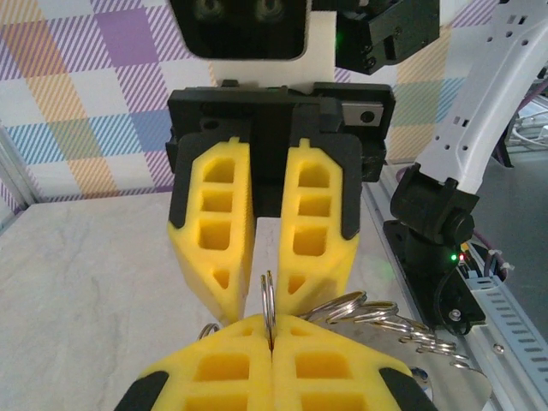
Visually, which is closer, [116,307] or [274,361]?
[274,361]

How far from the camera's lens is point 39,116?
0.67 m

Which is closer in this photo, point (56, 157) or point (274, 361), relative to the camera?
point (274, 361)

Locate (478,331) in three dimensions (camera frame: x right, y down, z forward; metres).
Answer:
(0.243, 0.146, 0.387)

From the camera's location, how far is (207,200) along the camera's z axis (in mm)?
115

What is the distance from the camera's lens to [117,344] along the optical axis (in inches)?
16.69

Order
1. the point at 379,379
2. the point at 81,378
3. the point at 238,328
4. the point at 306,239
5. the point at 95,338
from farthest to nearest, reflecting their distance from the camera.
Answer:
the point at 95,338, the point at 81,378, the point at 306,239, the point at 238,328, the point at 379,379

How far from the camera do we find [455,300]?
0.41 meters

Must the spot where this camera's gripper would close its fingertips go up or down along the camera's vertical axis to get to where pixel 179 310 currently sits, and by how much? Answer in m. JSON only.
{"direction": "down", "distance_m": 0.107}

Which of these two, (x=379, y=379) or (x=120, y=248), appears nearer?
(x=379, y=379)

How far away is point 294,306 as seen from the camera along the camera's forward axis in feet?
0.32

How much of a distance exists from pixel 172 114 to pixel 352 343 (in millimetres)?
108

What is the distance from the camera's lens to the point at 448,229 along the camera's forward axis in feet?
1.22

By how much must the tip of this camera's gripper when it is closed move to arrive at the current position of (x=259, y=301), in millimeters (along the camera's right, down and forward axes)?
(-14, 94, 363)

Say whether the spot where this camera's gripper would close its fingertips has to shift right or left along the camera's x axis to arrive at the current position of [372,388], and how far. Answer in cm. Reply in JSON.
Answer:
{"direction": "right", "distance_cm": 1.7}

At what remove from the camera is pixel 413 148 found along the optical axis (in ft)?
2.33

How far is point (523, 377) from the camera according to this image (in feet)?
1.12

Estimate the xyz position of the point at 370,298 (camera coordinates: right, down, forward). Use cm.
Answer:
(13.3, 12.1, 44.1)

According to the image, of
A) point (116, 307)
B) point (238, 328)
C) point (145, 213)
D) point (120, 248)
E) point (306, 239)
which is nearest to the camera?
point (238, 328)

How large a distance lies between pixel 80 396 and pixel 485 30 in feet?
2.67

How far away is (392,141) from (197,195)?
26.20 inches

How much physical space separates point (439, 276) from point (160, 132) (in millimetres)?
572

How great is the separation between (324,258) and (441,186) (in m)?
0.32

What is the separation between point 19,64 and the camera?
2.025ft

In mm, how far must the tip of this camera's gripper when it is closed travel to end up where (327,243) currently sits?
32

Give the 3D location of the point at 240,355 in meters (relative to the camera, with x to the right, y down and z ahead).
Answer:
(-0.006, 0.031, 0.070)
